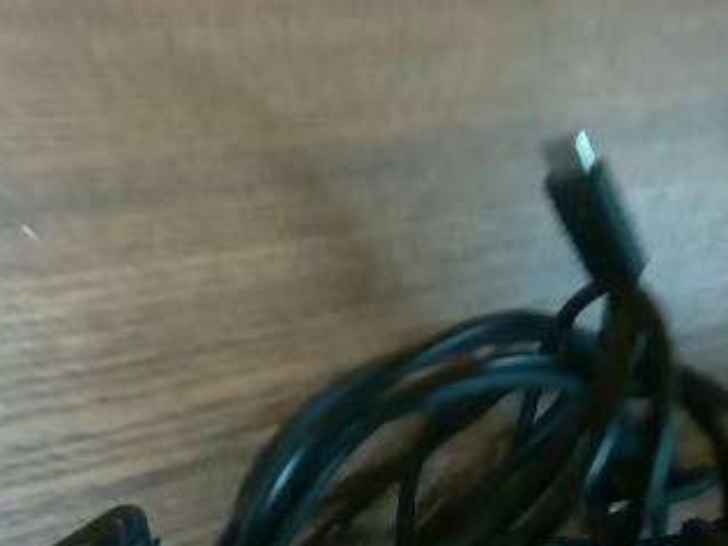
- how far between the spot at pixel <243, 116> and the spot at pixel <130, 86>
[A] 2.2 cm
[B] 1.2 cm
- A
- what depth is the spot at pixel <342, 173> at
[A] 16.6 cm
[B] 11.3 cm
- A
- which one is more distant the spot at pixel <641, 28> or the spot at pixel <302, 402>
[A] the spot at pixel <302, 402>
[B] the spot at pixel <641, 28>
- B
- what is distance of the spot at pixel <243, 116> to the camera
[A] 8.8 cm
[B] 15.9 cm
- B
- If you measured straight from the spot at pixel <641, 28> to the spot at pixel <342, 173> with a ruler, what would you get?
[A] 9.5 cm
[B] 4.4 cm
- A
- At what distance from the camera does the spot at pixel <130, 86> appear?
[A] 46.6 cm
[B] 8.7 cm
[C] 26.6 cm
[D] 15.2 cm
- D
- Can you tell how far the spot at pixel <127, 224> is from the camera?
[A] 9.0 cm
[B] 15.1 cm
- B
